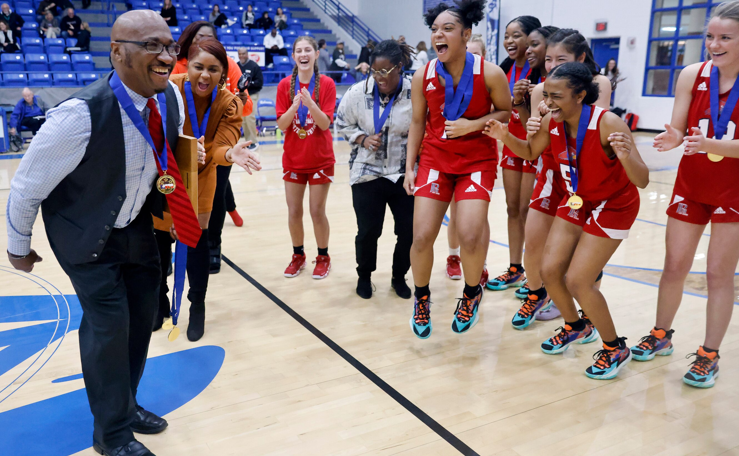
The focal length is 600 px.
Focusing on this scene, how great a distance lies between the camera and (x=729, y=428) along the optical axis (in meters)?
2.65

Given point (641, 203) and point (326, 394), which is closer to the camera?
point (326, 394)

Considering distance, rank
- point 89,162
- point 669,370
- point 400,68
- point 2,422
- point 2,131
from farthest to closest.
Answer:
point 2,131 → point 400,68 → point 669,370 → point 2,422 → point 89,162

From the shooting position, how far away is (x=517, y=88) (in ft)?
12.5

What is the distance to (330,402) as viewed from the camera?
282cm

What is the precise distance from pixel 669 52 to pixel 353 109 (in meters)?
13.1

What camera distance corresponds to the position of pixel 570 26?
1615cm

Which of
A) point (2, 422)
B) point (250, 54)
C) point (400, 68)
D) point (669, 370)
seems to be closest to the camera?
point (2, 422)

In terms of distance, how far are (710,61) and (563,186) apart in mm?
917

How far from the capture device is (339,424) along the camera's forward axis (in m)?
2.64

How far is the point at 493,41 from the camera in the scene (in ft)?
57.8

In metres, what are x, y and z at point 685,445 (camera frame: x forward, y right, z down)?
(2.52, 1.33, 0.92)

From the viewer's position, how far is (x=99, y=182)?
2.07 metres

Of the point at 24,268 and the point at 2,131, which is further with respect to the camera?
the point at 2,131

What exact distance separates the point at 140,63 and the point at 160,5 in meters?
16.5

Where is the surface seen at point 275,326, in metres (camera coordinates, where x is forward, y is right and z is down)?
(3.70, -0.58, 0.61)

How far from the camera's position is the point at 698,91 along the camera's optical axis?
9.82 ft

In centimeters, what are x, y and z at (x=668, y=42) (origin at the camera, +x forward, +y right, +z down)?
(1439, 712, -441)

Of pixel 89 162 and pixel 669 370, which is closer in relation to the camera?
pixel 89 162

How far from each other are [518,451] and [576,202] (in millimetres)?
1257

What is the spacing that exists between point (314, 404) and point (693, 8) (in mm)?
14682

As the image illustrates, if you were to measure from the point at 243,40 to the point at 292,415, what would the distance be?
14.7 metres

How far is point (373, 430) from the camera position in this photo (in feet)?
8.53
